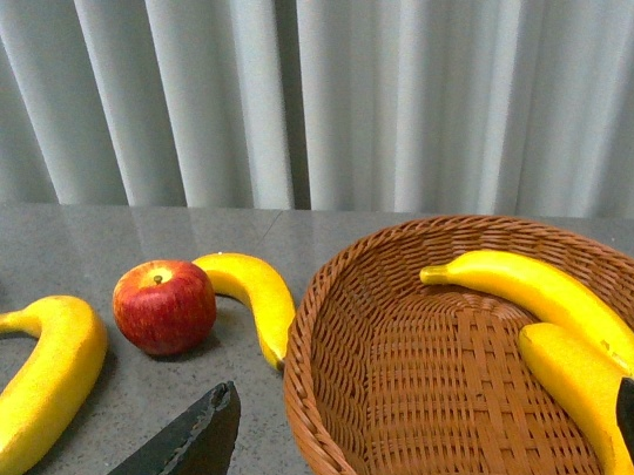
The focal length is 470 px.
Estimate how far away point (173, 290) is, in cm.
33.2
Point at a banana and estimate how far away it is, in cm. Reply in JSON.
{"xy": [40, 401], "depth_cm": 27.2}
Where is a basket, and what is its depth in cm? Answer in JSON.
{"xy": [426, 428], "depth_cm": 28.1}
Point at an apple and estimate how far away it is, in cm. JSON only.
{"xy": [162, 298], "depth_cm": 32.7}
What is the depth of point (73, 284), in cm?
45.2
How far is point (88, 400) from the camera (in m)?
0.314
